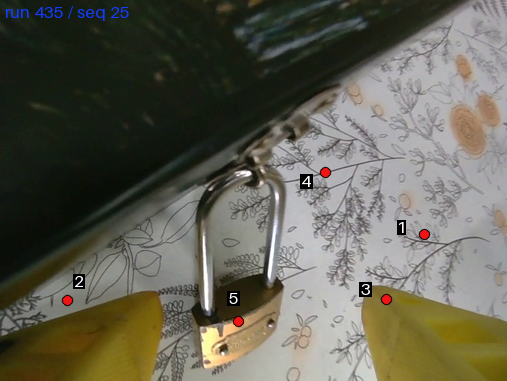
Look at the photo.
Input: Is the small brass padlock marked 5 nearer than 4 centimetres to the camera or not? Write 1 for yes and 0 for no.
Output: 0
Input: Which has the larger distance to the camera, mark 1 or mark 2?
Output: mark 1
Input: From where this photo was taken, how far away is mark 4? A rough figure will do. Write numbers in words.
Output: fifteen centimetres
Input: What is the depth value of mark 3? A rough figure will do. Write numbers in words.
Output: eight centimetres
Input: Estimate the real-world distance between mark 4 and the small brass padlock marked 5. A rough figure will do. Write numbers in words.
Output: nine centimetres
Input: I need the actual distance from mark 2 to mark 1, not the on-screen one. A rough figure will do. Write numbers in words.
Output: seventeen centimetres
